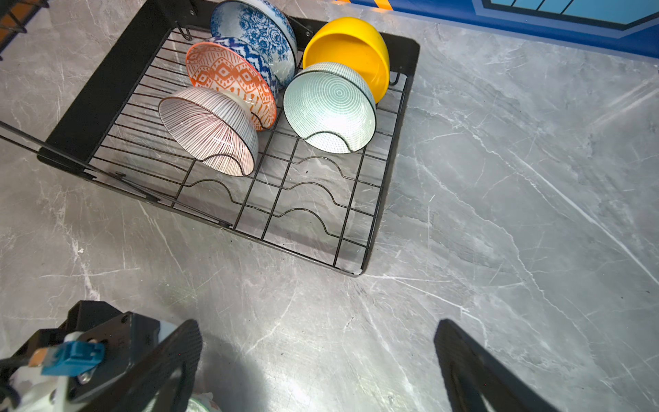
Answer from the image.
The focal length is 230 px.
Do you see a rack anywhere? Yes
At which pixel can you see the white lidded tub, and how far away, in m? I can't tell, because I don't see any white lidded tub.
